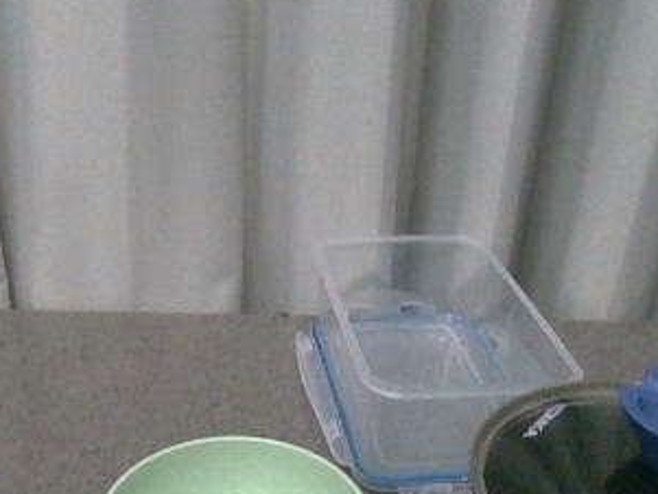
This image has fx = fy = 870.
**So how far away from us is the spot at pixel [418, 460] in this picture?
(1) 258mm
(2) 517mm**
(2)

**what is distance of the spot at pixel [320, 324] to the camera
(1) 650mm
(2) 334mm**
(1)

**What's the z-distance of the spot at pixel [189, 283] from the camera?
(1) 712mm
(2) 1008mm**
(1)

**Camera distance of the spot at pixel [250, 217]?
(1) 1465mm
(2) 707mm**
(2)

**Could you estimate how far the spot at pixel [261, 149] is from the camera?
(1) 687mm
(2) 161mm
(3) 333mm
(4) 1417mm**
(1)

